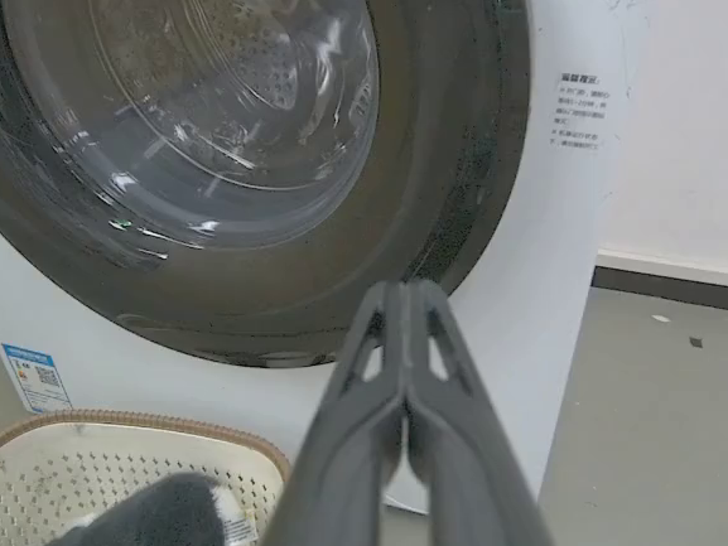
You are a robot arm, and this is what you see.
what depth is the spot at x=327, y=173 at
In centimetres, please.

49.6 cm

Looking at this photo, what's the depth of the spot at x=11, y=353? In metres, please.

0.735 m

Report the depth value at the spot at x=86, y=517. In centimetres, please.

66.2 cm

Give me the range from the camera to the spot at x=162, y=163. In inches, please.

22.1 in

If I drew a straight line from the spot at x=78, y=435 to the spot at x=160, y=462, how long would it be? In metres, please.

0.085 m

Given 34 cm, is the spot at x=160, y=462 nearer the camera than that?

no

